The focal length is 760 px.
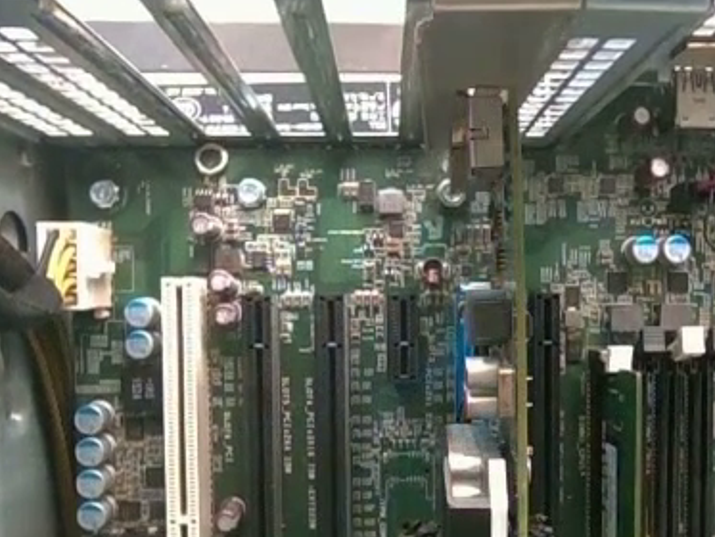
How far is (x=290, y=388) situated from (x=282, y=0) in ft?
0.418

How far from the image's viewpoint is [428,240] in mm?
223

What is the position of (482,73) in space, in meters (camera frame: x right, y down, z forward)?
(0.023, -0.036, 0.140)

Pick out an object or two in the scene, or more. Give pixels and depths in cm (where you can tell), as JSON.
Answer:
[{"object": "gpu", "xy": [476, 522]}, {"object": "motherboard", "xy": [367, 376], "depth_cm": 22.2}]

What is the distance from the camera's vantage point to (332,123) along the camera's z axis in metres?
0.204

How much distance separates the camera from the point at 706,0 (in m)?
0.115

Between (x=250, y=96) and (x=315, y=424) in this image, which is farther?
(x=315, y=424)

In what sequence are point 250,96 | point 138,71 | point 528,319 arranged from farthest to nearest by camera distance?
1. point 528,319
2. point 250,96
3. point 138,71

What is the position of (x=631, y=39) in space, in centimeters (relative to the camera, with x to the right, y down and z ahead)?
(4.7, -3.9, 12.8)

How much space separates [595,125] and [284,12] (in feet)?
0.413

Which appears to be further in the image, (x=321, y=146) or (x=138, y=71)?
(x=321, y=146)

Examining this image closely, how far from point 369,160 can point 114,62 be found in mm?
88

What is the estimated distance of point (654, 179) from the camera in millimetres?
215

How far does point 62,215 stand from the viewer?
228mm

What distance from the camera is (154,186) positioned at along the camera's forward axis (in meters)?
0.228

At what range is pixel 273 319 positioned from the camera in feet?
0.713

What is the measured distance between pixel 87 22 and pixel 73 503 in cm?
14.2

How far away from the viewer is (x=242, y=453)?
0.223m
